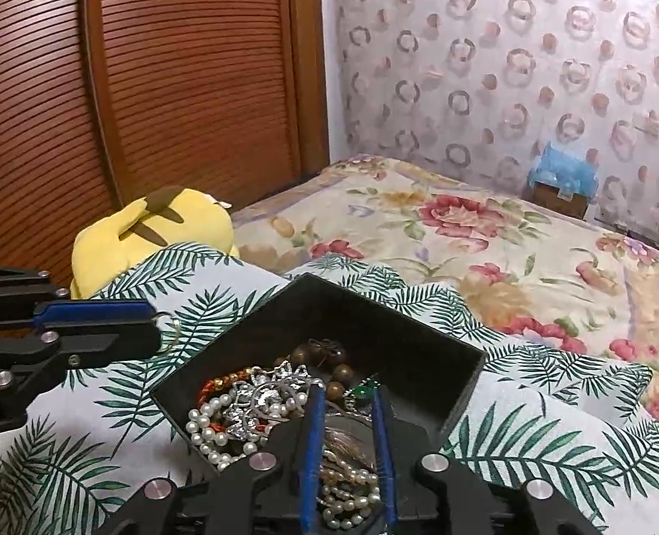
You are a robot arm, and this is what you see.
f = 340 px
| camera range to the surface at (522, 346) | 21.1 inches |
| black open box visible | yes |
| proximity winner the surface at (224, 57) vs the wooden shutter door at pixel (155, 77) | the wooden shutter door at pixel (155, 77) |
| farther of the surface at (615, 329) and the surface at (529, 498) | the surface at (615, 329) |
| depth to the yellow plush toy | 24.4 inches |
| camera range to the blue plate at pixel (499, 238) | can't see any blue plate |
